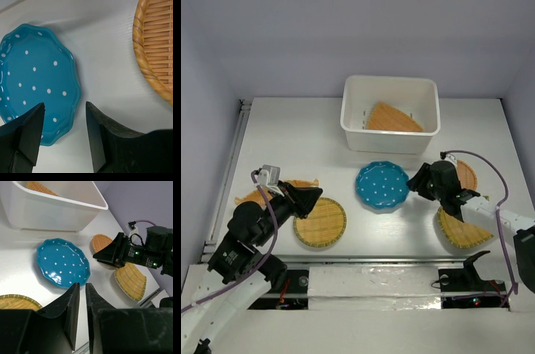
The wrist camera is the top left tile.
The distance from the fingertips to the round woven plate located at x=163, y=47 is 0.113 m.
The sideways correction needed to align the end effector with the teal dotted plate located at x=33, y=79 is 0.056 m to the left.
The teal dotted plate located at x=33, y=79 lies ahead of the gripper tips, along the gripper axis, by 0.085 m.
